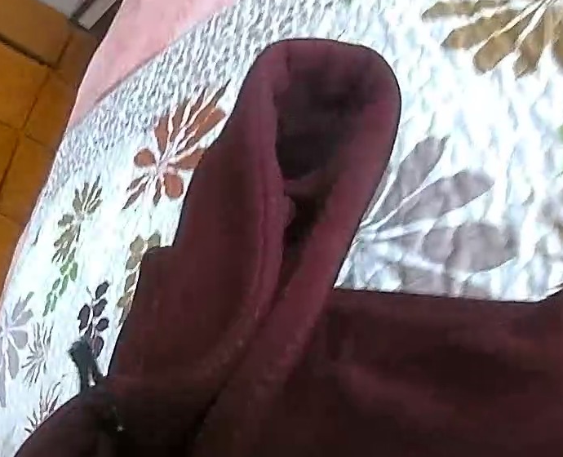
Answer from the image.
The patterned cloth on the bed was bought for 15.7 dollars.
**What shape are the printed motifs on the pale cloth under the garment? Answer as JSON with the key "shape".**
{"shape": "leaf or flower"}

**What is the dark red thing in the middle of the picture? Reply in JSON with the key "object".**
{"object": "a piece of clothing"}

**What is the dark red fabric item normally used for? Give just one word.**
Wearing

**Find the distance between the point at (453, 407) and the camera.**
20.1 centimeters.

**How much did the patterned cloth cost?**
The patterned cloth cost 15.7 dollars.

